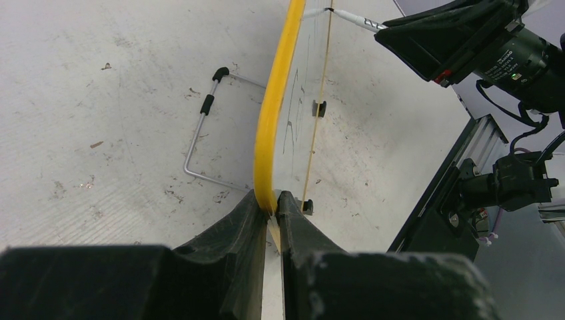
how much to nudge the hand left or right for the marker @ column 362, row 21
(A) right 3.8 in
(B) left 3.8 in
(A)
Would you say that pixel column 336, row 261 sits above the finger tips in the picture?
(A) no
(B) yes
(A)
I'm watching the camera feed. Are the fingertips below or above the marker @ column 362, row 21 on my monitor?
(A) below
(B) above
(A)
